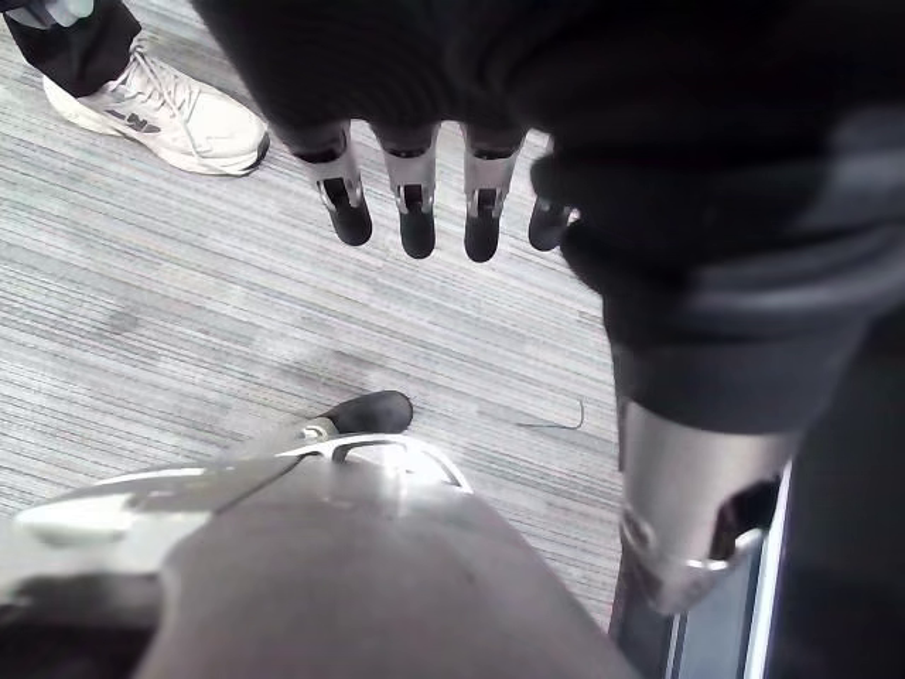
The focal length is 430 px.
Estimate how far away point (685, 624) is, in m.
0.474
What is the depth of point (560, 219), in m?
0.160
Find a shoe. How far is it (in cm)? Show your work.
Pixel: (200, 130)
Edge pixels: (142, 145), (175, 69)
Size in pixels = sqrt((175 - 142)^2 + (145 - 69)^2) = 83 px
Actual size ≈ 11.1 cm
Distance from the camera = focal length * actual size / size in pixels = 430 * 11.1 / 83 = 57.5 cm
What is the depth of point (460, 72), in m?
0.069
